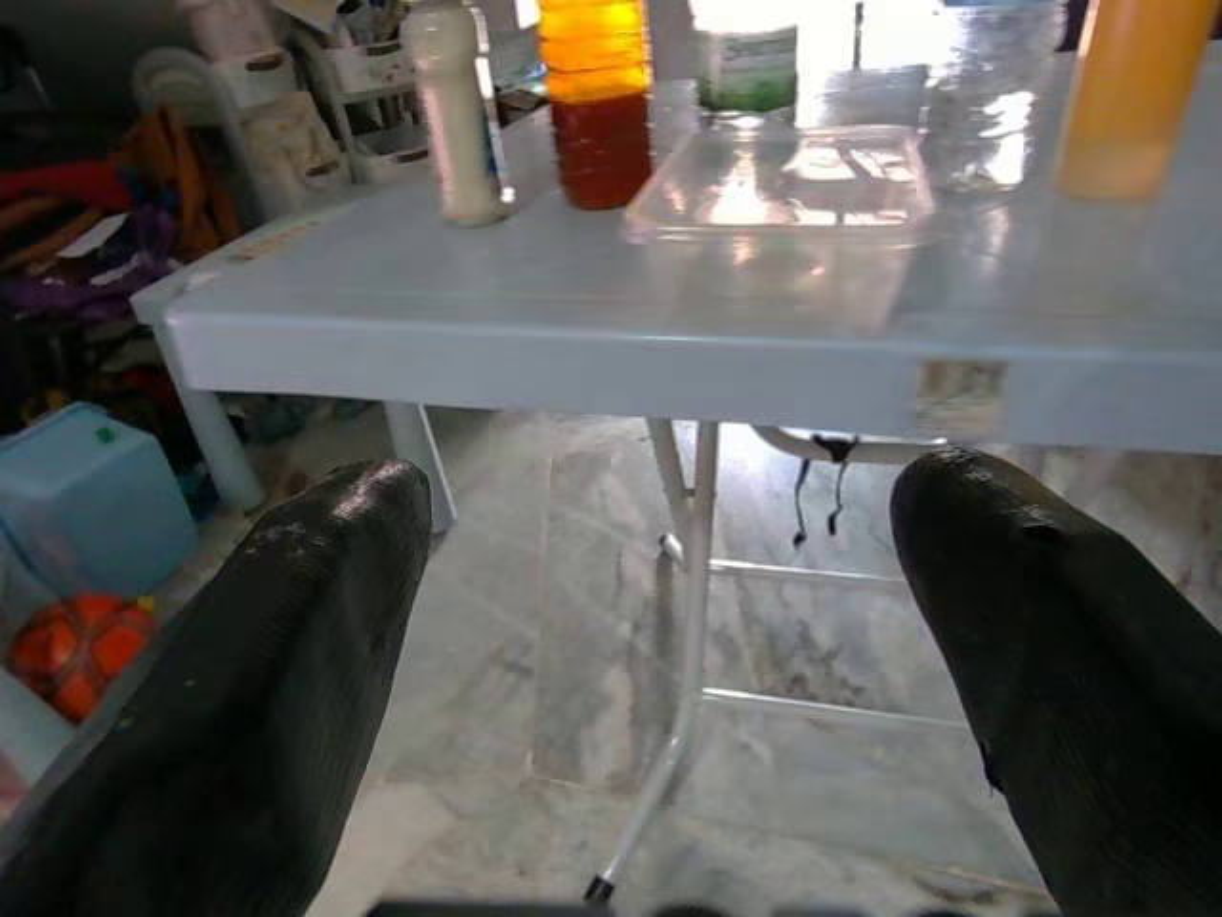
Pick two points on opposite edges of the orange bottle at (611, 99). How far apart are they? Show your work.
Actual size ≈ 5.8 cm
Endpoints: (551, 107), (646, 96)
Apparent size = √((646 - 551)² + (107 - 96)²) = 96 px
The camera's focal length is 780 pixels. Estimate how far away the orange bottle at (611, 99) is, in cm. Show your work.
Distance from the camera = focal length × actual size / apparent size = 780 × 5.8 / 96 = 47.1 cm
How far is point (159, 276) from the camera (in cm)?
151.2
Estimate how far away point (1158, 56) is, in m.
0.391
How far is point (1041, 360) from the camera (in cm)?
29.7
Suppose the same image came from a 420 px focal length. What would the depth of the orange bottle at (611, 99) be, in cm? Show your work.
Distance from the camera = focal length × actual size / apparent size = 420 × 5.8 / 96 = 25.4 cm
